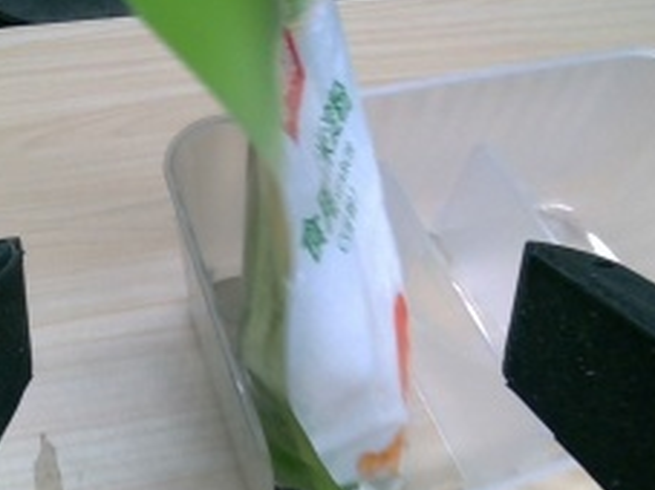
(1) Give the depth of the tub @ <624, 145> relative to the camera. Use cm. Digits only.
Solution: 32.5
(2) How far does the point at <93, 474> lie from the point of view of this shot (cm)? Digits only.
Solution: 22.8
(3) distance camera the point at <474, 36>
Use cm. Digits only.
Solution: 46.2
